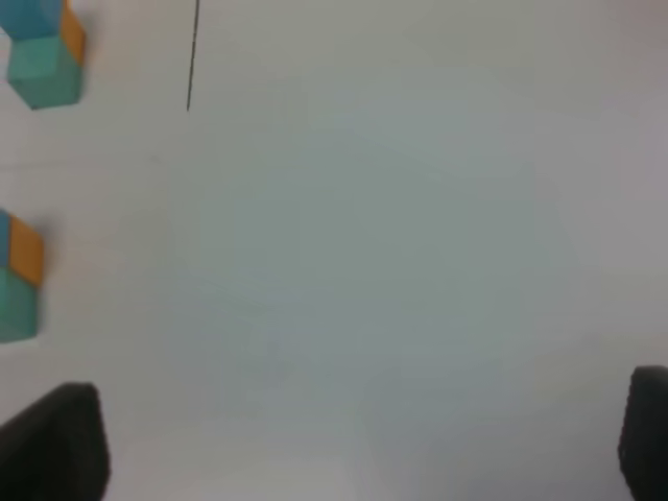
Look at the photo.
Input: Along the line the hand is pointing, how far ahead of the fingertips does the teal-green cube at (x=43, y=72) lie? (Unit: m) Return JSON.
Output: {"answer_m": 0.381}
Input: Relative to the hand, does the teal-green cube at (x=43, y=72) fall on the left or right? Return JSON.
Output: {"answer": "left"}
